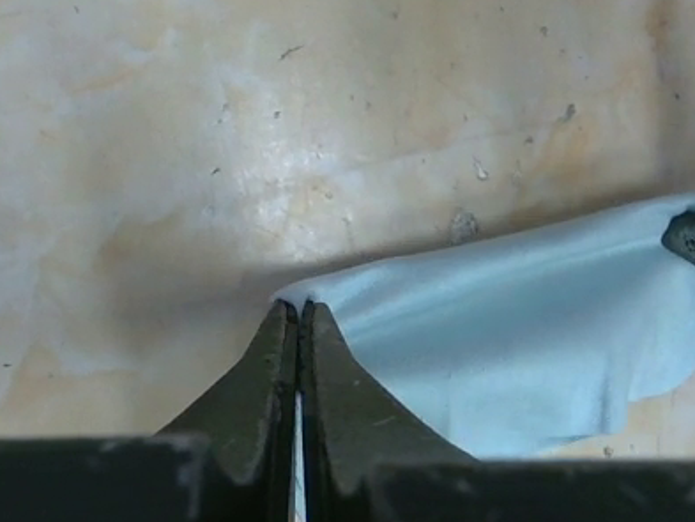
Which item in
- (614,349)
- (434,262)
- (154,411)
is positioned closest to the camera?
(154,411)

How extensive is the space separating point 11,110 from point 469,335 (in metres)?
0.115

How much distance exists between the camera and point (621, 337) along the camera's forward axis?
0.192 m

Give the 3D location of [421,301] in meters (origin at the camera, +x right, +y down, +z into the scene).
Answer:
(0.017, 0.010, 0.167)

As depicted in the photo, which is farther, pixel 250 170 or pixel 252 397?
pixel 250 170

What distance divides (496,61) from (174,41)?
8.1 cm

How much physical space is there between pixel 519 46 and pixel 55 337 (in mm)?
129

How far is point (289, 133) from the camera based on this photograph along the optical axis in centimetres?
15.0

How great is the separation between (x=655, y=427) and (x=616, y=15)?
0.124 meters

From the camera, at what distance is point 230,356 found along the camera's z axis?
6.00 inches

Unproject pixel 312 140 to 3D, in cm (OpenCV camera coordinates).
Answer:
(-0.8, -2.7, 15.3)

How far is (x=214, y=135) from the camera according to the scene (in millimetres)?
143

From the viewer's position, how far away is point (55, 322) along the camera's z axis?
134 mm

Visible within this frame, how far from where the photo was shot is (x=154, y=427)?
5.79 inches

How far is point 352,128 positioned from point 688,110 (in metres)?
0.111

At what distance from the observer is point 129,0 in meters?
0.131

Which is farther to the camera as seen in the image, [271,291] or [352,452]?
[271,291]

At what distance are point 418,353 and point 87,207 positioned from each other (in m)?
0.083

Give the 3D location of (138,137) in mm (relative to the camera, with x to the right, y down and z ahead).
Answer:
(-42, -25, 136)

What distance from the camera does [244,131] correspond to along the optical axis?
0.146m

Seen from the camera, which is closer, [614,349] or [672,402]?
[614,349]

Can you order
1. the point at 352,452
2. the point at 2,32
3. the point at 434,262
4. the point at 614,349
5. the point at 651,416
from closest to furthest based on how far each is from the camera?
the point at 352,452 < the point at 2,32 < the point at 434,262 < the point at 614,349 < the point at 651,416

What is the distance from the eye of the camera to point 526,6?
17.4cm
